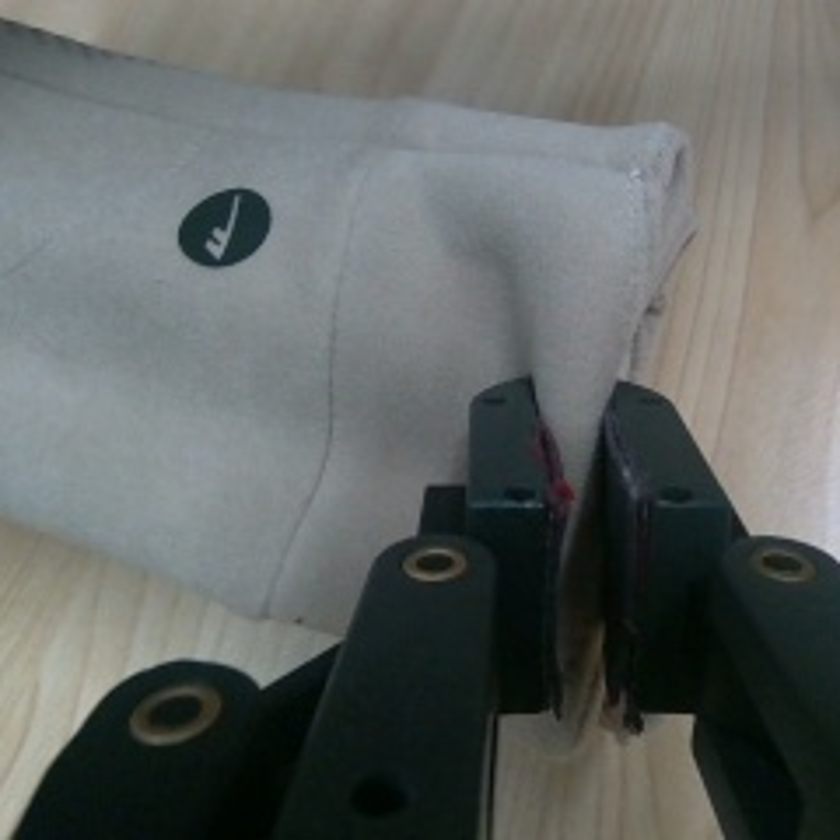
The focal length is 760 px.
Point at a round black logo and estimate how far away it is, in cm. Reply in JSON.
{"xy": [229, 222], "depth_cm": 14.3}
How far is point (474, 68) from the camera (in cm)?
20.0
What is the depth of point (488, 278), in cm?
11.9
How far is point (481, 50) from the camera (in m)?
0.20
